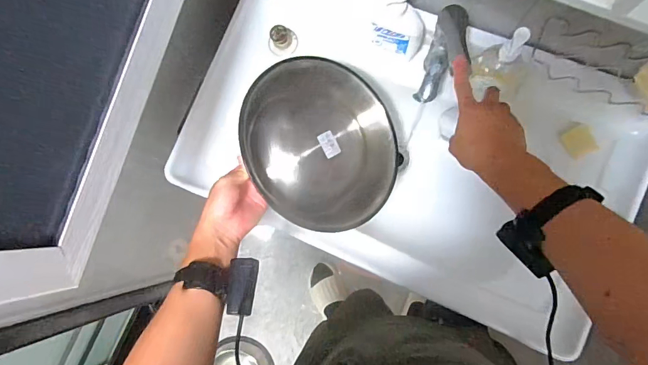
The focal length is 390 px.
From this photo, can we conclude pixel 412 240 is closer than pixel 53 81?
No

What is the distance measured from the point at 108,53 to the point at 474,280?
70.3 cm

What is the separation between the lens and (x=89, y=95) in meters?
0.379

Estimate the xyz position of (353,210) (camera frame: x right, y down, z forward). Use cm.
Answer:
(5.1, 4.8, 67.7)

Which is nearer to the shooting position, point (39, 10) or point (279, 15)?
point (39, 10)

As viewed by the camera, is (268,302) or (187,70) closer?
(187,70)

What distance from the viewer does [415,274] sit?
70.4 centimetres

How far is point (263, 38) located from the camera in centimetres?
78.1

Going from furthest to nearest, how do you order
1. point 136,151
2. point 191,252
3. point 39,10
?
1. point 136,151
2. point 191,252
3. point 39,10

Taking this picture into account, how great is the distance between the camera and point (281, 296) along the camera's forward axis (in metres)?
1.446

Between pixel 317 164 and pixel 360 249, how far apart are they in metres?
0.211

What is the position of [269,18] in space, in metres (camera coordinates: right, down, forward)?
(-0.107, -0.323, 0.773)

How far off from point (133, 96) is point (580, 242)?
0.456 meters

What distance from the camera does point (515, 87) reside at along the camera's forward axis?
733 mm

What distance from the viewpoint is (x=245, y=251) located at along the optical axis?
4.758 feet

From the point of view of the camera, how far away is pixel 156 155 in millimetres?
888

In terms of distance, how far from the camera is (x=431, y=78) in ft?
2.076

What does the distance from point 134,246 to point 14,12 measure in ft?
2.264

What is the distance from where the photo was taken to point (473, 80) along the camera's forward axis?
64.3 centimetres

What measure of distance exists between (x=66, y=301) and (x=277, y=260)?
0.745m

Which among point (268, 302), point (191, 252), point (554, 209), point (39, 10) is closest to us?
point (39, 10)

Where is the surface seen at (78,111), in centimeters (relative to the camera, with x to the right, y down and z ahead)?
(-23.4, -6.7, 37.1)

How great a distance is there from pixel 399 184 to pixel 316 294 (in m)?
0.710
